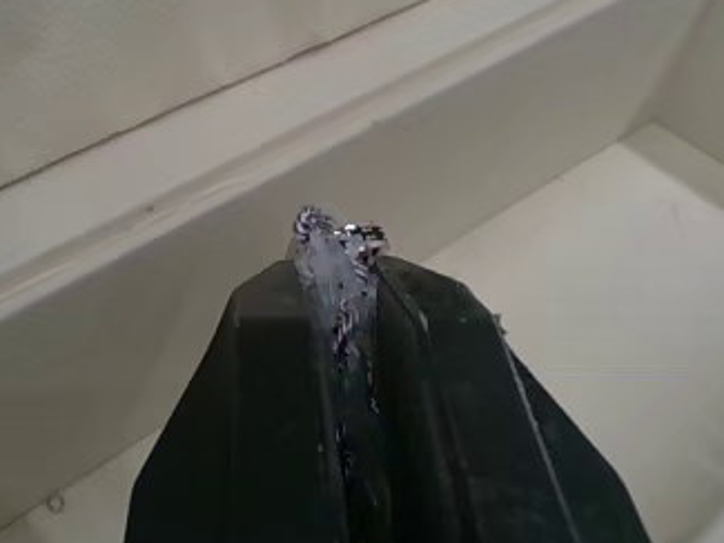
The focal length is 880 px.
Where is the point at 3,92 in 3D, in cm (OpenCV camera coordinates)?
(-5.4, -2.7, 12.7)

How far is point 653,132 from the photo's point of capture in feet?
0.81

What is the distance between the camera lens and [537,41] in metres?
0.18

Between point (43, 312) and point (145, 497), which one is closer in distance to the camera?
point (145, 497)

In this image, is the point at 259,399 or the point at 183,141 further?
the point at 183,141

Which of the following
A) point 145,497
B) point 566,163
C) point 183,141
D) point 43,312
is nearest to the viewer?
point 145,497

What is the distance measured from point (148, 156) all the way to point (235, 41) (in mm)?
28

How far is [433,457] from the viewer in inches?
2.70

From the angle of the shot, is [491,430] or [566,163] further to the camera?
[566,163]

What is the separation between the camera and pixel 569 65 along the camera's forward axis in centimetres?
19.4

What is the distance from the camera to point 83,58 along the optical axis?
13.5 centimetres

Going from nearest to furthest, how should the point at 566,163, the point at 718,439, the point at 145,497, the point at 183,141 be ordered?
1. the point at 145,497
2. the point at 183,141
3. the point at 718,439
4. the point at 566,163

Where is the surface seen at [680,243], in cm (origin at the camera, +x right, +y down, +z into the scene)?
(7.7, -0.7, 22.5)

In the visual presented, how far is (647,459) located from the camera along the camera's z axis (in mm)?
181

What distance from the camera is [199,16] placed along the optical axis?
0.15 metres

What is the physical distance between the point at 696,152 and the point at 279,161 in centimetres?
14.3

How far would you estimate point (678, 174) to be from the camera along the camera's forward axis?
0.791 ft

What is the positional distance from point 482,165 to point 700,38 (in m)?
0.08

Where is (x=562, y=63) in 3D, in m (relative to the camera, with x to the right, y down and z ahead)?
(0.043, -0.045, 0.191)

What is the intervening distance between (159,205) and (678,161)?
0.16 metres

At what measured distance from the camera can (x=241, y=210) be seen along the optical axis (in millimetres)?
142

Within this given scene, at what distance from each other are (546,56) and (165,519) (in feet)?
0.48

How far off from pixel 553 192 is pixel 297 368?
164 mm
